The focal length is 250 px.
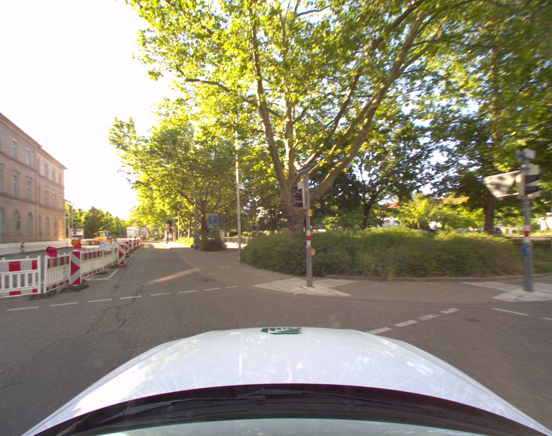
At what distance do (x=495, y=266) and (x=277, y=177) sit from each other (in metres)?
7.89

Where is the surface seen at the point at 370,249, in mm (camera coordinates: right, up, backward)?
(3673, -1211, -9536)

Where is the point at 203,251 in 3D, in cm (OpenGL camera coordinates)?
(-644, -299, -2180)

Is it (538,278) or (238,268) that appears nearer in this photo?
(538,278)

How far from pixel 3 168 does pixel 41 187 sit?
10.8 meters

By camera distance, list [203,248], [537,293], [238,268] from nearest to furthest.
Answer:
1. [537,293]
2. [238,268]
3. [203,248]

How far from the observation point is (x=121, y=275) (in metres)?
10.0

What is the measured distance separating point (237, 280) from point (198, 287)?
1.45 meters

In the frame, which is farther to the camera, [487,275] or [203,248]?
[203,248]

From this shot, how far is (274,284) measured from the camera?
7.79m

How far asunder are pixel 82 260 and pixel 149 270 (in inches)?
159

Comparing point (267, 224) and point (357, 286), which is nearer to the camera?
point (357, 286)

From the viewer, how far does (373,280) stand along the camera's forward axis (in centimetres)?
751

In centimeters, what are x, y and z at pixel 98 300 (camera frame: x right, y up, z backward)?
(-447, -205, -615)

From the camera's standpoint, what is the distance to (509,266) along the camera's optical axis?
766cm

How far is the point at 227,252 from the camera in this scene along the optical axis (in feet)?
70.2

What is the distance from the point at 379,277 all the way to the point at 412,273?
1040mm

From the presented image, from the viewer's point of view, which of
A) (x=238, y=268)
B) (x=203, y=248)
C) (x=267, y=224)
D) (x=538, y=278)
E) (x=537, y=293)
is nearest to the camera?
(x=537, y=293)

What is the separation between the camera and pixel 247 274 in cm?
962

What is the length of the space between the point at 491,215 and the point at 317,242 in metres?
11.1

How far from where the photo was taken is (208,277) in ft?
31.6

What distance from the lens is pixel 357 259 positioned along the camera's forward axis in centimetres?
810

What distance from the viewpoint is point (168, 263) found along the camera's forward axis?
14.3 meters
